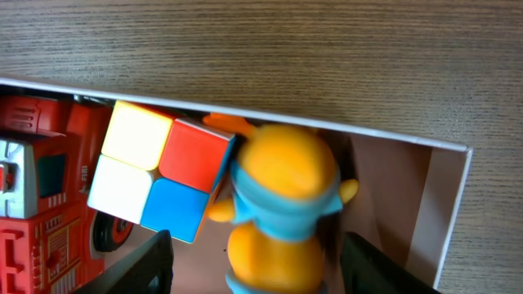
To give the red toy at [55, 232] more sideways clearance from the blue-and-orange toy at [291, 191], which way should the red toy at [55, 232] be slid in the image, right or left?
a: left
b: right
a
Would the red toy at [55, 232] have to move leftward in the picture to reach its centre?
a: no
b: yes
a
